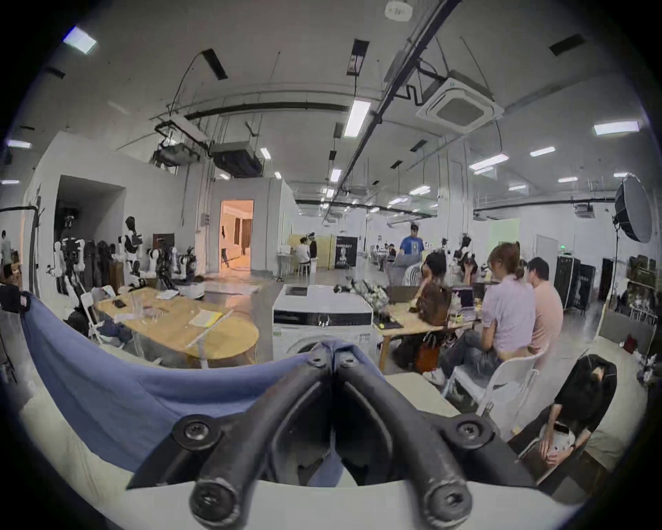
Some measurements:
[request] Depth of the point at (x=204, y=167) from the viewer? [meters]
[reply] 4.584 m or so.
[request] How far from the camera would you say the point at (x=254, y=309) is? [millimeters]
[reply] Depth: 3153 mm.
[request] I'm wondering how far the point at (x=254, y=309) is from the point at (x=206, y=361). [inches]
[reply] The distance is about 87.1 in.
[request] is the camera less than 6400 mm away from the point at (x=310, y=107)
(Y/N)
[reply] Y.
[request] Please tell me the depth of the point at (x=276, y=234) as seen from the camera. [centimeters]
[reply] 571.6 cm from the camera.
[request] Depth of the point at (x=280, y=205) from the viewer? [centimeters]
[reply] The camera is 582.5 cm from the point at (x=280, y=205).
